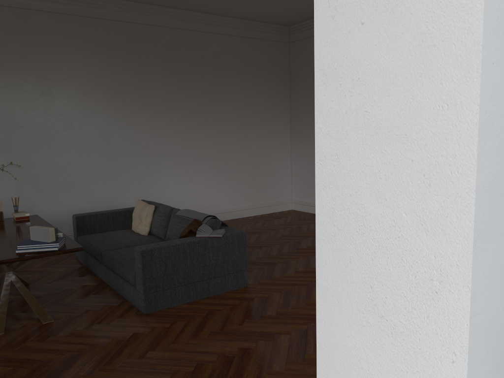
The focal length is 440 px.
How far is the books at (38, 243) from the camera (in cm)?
393.7
